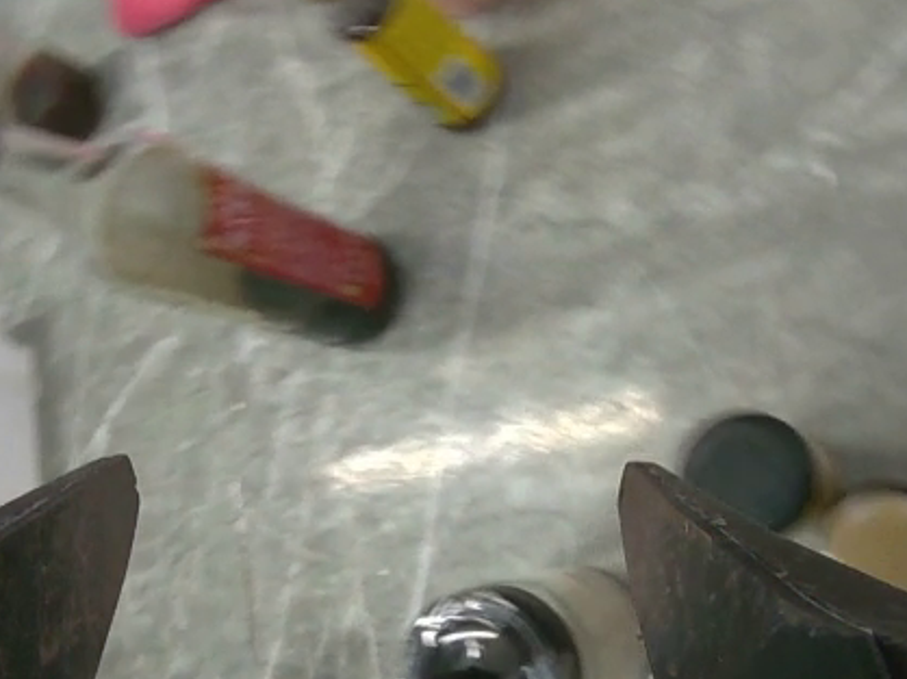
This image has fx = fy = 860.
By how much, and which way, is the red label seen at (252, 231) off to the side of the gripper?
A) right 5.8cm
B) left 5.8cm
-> B) left 5.8cm
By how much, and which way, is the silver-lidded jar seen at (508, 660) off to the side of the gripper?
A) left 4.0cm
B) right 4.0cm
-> B) right 4.0cm
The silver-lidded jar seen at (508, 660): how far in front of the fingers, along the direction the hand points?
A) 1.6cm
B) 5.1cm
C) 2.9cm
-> C) 2.9cm
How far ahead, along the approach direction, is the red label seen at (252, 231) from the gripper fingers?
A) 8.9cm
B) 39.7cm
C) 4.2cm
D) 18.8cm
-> D) 18.8cm
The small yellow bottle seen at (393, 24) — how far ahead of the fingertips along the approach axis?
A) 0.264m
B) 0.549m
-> A) 0.264m
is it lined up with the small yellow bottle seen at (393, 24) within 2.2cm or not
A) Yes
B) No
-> B) No
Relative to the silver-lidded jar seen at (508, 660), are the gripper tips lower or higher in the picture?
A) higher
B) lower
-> A) higher
